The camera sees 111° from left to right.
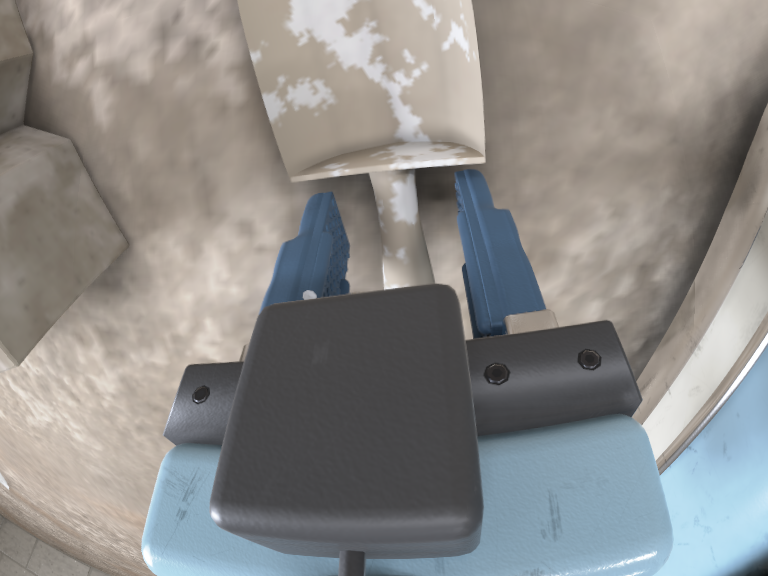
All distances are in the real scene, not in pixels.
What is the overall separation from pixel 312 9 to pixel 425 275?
11.4cm

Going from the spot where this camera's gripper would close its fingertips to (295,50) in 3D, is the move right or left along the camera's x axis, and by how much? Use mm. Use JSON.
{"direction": "left", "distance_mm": 39}

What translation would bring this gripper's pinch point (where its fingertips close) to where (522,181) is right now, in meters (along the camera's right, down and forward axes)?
(0.055, -0.016, 0.008)

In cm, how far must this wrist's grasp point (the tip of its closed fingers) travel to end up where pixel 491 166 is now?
4.6

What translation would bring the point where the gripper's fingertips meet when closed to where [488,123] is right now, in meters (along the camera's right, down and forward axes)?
(0.037, -0.037, -0.005)

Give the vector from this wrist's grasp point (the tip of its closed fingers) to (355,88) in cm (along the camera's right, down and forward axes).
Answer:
(-1.7, -4.7, -1.4)

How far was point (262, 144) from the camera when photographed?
15.9 centimetres

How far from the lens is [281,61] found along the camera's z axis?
0.125 meters

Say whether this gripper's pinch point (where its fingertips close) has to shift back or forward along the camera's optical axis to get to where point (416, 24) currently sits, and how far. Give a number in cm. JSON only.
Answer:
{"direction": "back", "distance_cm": 3.5}

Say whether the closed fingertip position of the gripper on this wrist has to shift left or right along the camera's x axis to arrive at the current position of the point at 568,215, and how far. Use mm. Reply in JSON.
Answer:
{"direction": "right", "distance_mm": 81}

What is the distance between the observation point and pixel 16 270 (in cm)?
11.7

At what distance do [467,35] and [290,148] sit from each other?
7.5cm

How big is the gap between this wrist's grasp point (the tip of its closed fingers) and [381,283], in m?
0.053

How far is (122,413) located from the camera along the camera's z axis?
29.5 centimetres

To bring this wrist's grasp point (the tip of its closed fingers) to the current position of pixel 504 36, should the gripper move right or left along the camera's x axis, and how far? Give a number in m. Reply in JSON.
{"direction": "right", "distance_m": 0.041}

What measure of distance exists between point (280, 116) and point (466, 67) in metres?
0.068

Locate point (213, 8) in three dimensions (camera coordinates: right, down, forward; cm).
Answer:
(-7.0, -11.5, 12.4)

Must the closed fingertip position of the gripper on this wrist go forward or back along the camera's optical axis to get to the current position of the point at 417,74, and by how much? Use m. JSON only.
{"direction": "back", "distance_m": 0.023}

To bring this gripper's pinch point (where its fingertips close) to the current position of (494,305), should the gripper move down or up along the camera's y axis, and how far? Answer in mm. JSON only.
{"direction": "down", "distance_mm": 35}

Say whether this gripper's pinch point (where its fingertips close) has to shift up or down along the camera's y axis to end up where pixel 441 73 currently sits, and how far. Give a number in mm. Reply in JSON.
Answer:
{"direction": "up", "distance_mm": 46}
